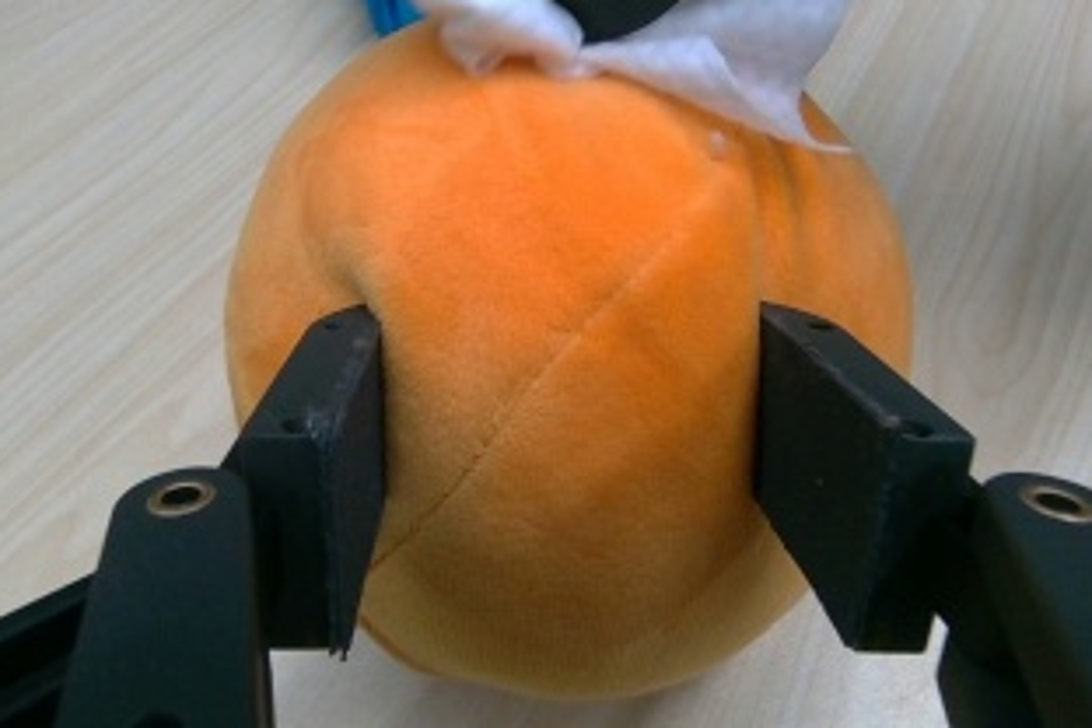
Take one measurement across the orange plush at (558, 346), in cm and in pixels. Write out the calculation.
Physical size ≈ 7.7 cm
Edge pixels: (449, 674), (644, 90)
Apparent size = sqrt((644 - 449)^2 + (674 - 90)^2) = 616 px
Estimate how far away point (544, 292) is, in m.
0.084
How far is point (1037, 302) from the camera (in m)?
0.204
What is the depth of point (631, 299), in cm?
8.3
